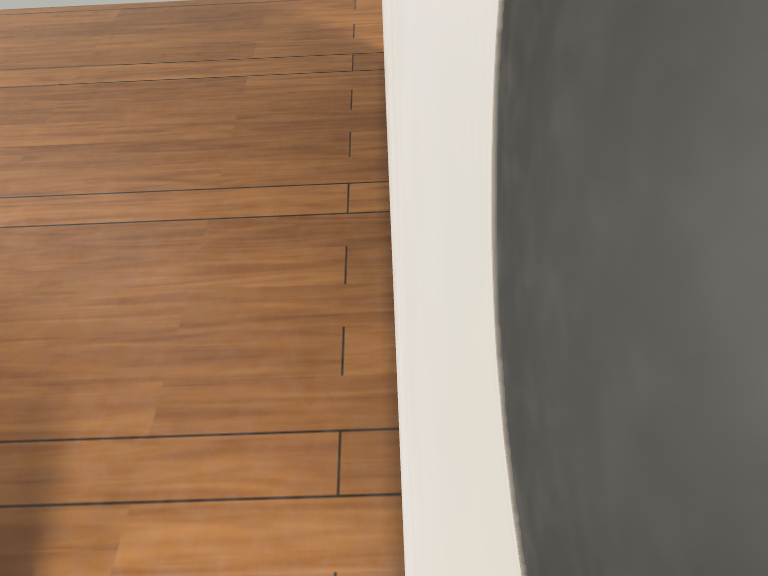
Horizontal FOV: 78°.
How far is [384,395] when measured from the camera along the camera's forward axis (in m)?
1.132

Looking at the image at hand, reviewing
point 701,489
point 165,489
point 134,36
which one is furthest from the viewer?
point 134,36

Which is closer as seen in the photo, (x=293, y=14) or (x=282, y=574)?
(x=282, y=574)

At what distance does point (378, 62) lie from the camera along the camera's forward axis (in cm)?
202.7

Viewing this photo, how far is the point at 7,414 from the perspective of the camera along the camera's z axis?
3.735 ft

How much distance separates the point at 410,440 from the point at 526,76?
366 mm

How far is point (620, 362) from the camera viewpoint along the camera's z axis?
260mm

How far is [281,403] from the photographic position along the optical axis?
3.706 feet

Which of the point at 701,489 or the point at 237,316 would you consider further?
the point at 237,316

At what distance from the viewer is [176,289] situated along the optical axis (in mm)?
1343

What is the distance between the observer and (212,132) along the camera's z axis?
177.5 centimetres

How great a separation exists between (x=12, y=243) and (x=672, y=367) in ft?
5.940

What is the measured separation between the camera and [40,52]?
7.173 feet

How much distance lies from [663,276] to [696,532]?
0.110 metres

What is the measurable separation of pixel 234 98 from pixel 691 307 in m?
2.011

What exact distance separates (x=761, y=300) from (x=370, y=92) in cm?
191.4

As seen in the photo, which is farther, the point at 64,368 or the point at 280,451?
the point at 64,368

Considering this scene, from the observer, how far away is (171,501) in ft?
3.307

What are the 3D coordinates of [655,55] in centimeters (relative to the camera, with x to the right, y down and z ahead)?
(12.4, -10.6, 21.6)

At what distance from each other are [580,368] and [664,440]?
98mm

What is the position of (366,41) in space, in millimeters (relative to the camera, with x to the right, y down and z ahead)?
(-79, -1114, 2137)

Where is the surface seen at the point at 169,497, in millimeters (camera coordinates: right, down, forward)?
(-460, 449, 1013)

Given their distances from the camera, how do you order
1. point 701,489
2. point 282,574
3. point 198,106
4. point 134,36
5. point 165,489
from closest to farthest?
point 701,489, point 282,574, point 165,489, point 198,106, point 134,36
